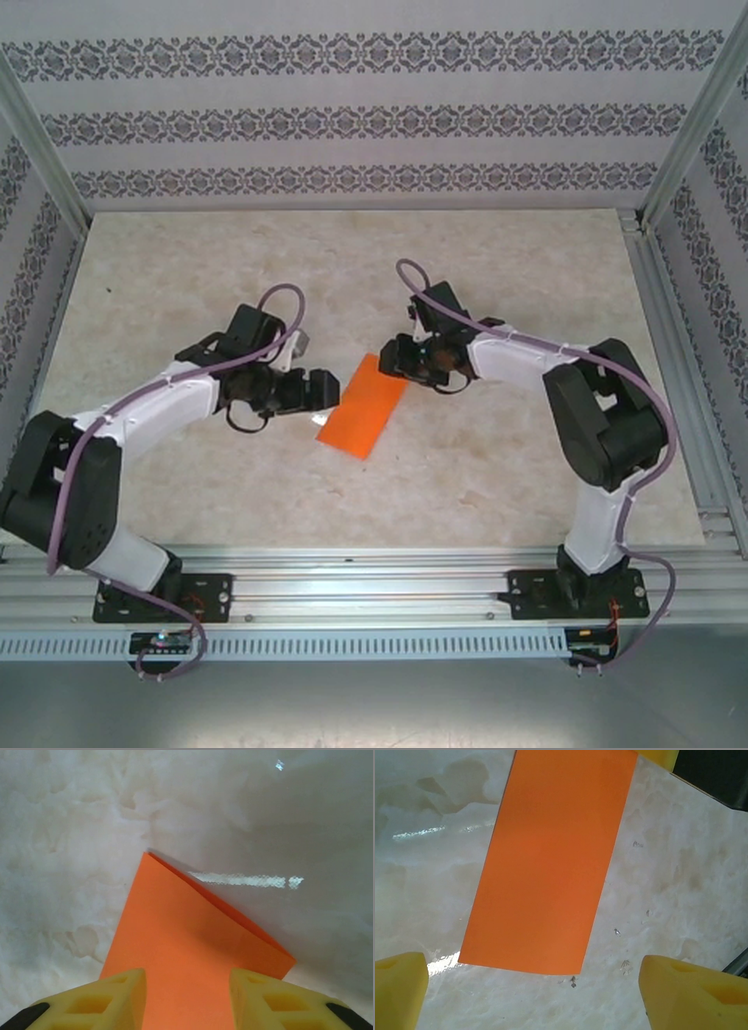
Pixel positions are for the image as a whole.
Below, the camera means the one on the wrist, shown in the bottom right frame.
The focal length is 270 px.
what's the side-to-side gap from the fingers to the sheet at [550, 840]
Right 11 mm
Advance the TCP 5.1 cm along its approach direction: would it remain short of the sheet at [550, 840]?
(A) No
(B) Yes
(B)
